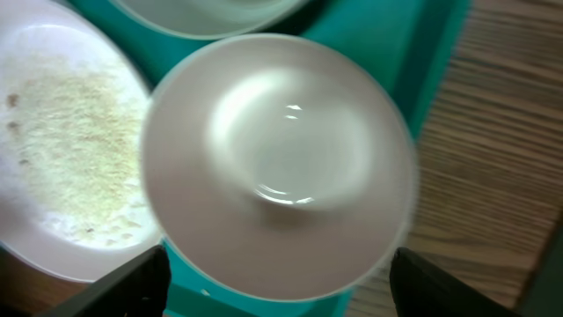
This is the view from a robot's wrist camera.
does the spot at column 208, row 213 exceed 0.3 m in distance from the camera No.
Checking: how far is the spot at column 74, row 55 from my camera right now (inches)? 6.8 in.
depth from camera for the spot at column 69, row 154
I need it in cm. 18.3 cm.
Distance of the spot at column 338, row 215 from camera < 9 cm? No.
